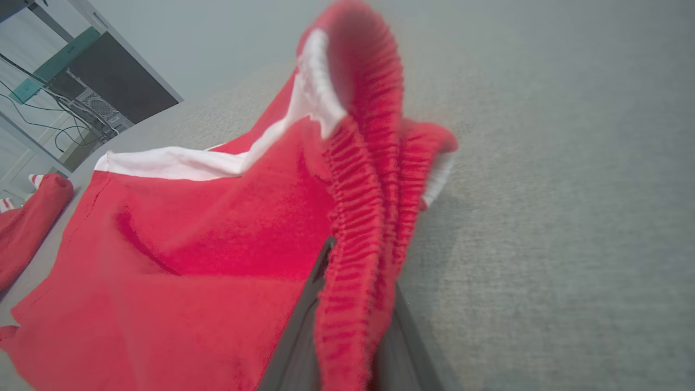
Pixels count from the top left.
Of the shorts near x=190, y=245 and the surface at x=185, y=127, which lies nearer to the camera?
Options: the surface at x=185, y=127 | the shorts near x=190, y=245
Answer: the shorts near x=190, y=245
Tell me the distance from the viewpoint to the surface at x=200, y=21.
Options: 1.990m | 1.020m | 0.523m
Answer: 0.523m
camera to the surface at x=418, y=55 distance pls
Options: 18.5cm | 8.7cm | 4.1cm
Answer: 18.5cm
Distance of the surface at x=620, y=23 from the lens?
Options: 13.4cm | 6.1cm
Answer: 13.4cm
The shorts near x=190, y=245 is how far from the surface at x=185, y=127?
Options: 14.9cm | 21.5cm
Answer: 21.5cm
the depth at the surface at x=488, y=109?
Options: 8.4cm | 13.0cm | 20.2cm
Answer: 13.0cm
